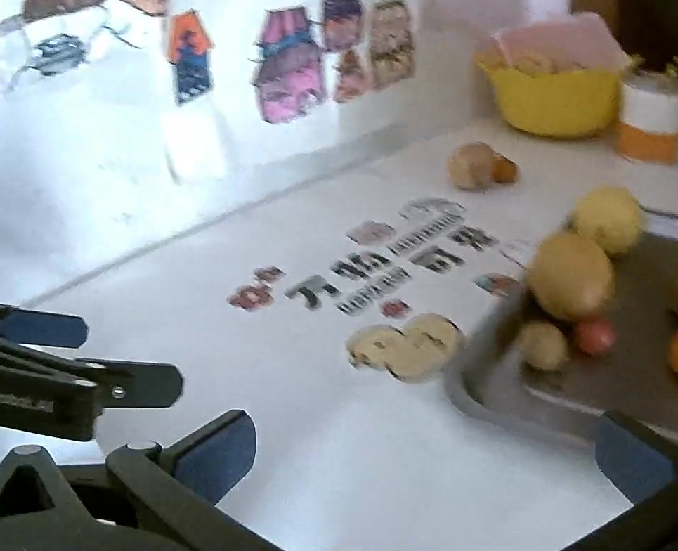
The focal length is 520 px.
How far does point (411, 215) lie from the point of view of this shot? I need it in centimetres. 47.3 centimetres
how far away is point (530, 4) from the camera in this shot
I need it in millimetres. 696 millimetres
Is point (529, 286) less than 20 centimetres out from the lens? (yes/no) No
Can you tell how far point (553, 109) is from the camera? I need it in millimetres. 572 millimetres
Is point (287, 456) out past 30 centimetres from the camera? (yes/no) No
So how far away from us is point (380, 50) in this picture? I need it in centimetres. 53.7 centimetres
